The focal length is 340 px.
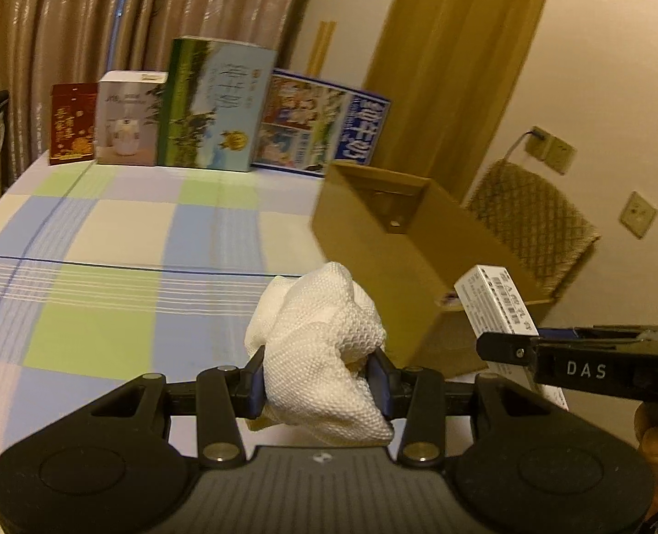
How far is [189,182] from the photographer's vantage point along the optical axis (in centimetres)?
61.2

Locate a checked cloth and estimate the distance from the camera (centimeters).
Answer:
(115, 237), 43.0 centimeters

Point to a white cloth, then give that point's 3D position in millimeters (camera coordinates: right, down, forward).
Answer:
(322, 347), at (-2, 27, 116)

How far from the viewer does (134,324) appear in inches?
13.16

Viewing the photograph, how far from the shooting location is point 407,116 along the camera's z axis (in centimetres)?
86.2

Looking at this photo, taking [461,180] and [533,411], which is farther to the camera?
[461,180]

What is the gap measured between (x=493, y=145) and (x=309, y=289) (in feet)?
3.629

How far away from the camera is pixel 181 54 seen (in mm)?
496

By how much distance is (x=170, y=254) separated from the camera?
442mm

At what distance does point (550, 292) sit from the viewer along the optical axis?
0.747 m

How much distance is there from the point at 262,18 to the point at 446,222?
1306 mm

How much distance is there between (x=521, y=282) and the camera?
427 mm

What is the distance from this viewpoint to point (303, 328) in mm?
122

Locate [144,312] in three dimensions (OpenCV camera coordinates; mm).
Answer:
(-212, 51, 353)

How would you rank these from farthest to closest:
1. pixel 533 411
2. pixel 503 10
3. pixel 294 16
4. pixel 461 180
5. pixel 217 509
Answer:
pixel 294 16
pixel 461 180
pixel 503 10
pixel 533 411
pixel 217 509

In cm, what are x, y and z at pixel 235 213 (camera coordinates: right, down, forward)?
(-16.2, -9.3, 57.2)

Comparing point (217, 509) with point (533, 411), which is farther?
point (533, 411)

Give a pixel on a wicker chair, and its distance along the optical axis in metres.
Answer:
(537, 219), 0.802 metres

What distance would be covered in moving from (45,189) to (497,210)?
1.119 meters

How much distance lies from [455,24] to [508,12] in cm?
21.9
